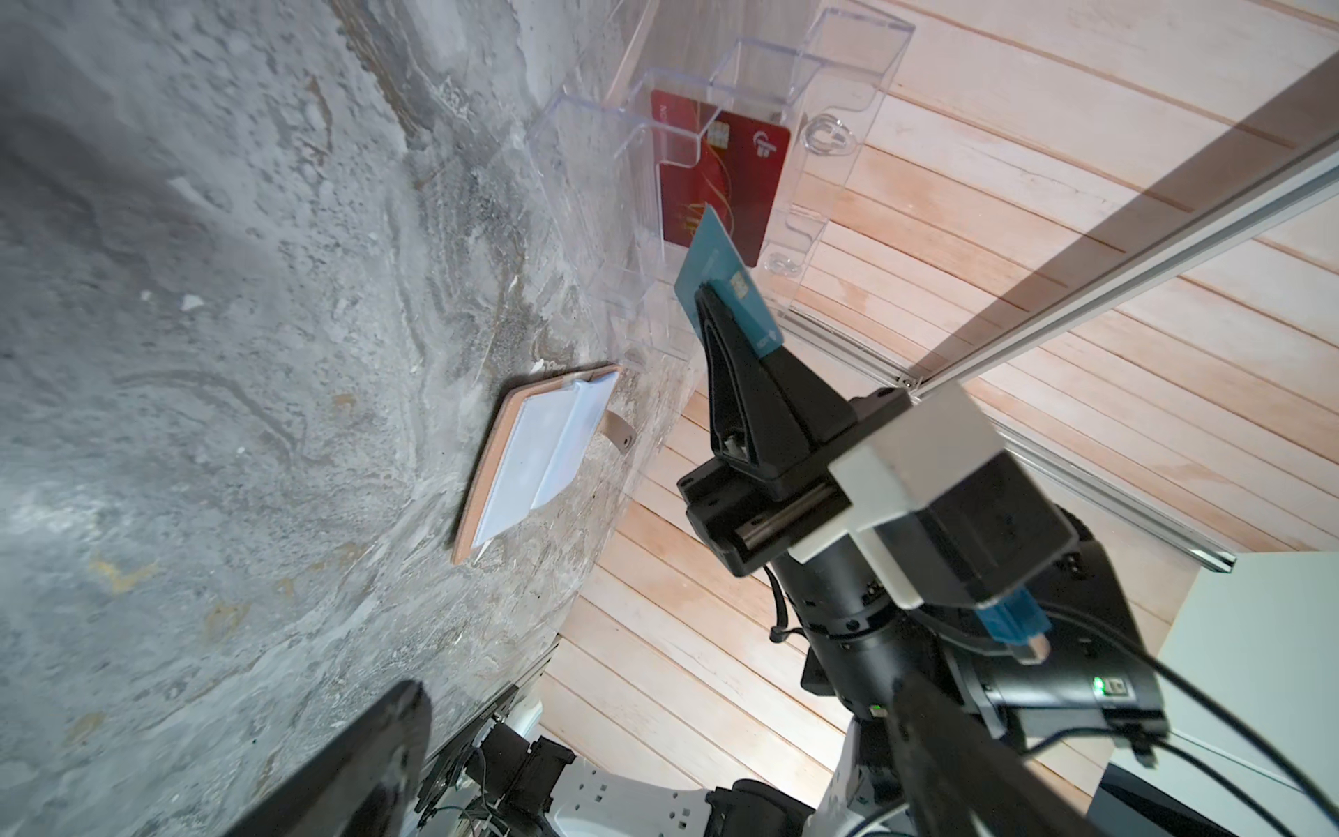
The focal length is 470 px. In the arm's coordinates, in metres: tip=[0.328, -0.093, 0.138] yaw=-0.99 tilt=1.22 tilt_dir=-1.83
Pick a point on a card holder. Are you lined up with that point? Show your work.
Card holder: pixel (537, 457)
Spot straight below the gripper: (221, 410)
Offset right in the image ~ 0.047 m
Offset up in the image ~ -0.169 m
Image right, in the arm's axes = (cos(yaw), sin(yaw)) = (cos(-0.99), sin(-0.99)) = (0.549, -0.836)
Image up, in the arm's axes = (-sin(yaw), cos(yaw)) = (0.836, 0.549)
Move = offset right * image right + offset up * image up = 0.047 * (0.549, -0.836) + (-0.169) * (0.836, 0.549) = (-0.115, -0.132) m
Goal = tip + move = (0.328, -0.093) + (-0.115, -0.132) = (0.213, -0.225) m
Length of the move = sqrt((-0.115)**2 + (-0.132)**2) = 0.175 m
Lined up (within 0.02 m)? 0.175 >= 0.02, so no
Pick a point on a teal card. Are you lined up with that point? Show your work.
Teal card: pixel (725, 278)
Spot straight below the gripper: (221, 410)
Offset right in the image ~ 0.132 m
Offset up in the image ~ -0.058 m (as if seen from straight overhead; perspective puts the point's pixel above the landing spot)
Image right, in the arm's axes = (cos(yaw), sin(yaw)) = (cos(-0.99), sin(-0.99)) = (0.549, -0.836)
Image up, in the arm's axes = (-sin(yaw), cos(yaw)) = (0.836, 0.549)
Move = offset right * image right + offset up * image up = 0.132 * (0.549, -0.836) + (-0.058) * (0.836, 0.549) = (0.024, -0.142) m
Goal = tip + move = (0.328, -0.093) + (0.024, -0.142) = (0.352, -0.235) m
Length of the move = sqrt(0.024**2 + (-0.142)**2) = 0.144 m
Lined up (within 0.02 m)? 0.144 >= 0.02, so no
